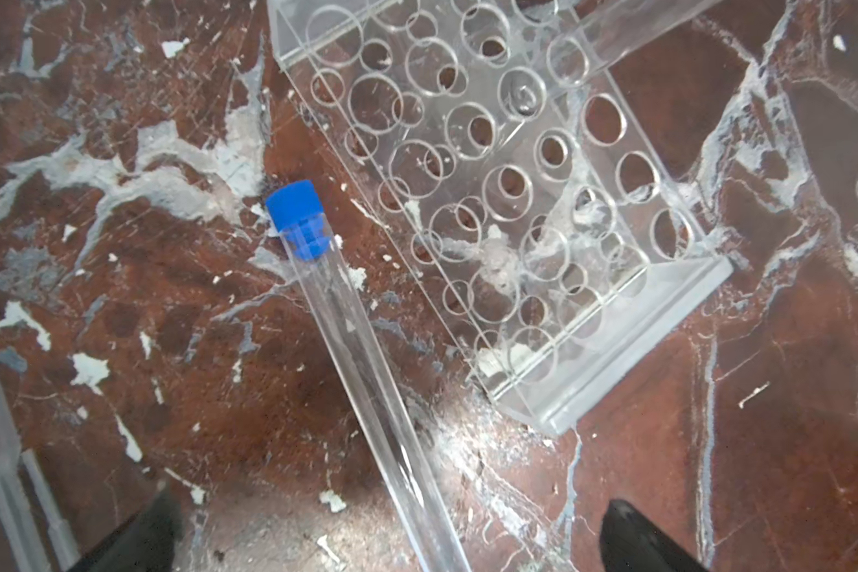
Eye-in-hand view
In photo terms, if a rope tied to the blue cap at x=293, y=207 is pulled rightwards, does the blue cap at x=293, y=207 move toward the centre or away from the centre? Toward the centre.
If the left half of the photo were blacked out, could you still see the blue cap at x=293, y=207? No.
